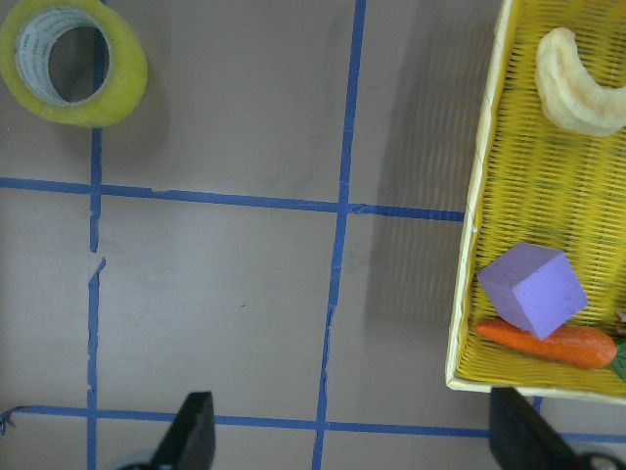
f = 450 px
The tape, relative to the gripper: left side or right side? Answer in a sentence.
To line up with the tape, the gripper must shift left.
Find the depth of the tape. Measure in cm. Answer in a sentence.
In camera coordinates, the tape has a depth of 38.5 cm.
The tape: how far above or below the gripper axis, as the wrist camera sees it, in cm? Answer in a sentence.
To bring the jaws onto the tape vertically in the wrist view, the gripper should travel 21.5 cm up.
